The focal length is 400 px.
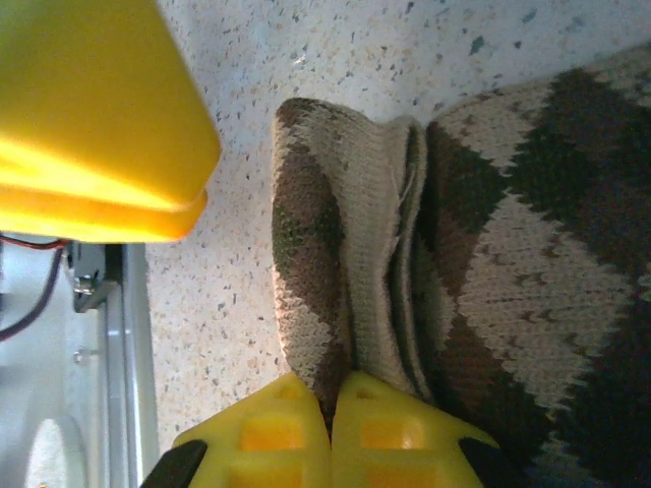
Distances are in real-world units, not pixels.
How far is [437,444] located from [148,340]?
0.183m

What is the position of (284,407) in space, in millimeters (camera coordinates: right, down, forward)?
(-8, 30, 74)

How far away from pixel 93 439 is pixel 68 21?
0.269m

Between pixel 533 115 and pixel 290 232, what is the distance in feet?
0.164

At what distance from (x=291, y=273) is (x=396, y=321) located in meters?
0.025

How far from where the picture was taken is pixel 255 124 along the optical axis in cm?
15.9

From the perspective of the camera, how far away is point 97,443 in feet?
0.784

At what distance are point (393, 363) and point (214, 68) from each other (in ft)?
0.558

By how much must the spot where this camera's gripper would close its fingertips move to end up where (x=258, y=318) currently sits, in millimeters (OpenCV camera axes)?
(-25, -10, 48)

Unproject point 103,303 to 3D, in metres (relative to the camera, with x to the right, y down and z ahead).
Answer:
(-0.151, 0.037, 0.266)

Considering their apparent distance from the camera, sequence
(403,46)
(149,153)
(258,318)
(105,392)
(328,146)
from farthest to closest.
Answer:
(105,392)
(258,318)
(403,46)
(328,146)
(149,153)

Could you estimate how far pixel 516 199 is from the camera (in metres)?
0.071

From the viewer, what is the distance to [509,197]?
0.235ft

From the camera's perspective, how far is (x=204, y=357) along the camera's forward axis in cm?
16.4

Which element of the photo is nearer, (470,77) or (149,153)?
(149,153)

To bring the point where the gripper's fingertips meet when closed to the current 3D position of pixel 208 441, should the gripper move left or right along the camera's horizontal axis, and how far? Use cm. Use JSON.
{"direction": "left", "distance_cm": 2.0}

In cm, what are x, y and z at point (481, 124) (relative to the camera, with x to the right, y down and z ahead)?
(3.0, -2.4, 7.8)

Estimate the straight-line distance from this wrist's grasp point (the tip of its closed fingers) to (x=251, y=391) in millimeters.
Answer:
56

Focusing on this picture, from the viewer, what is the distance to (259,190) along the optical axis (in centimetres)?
15.0

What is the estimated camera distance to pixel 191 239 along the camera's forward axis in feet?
0.607

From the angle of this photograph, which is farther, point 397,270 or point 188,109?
point 397,270

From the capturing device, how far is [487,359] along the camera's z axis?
0.072 metres

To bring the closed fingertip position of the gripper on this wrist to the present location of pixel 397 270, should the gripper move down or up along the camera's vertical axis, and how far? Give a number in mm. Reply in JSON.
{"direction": "up", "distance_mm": 30}

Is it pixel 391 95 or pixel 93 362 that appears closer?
pixel 391 95

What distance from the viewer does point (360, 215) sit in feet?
0.283

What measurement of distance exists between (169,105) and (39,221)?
48 mm

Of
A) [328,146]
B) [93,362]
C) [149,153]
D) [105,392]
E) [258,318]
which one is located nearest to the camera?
[149,153]
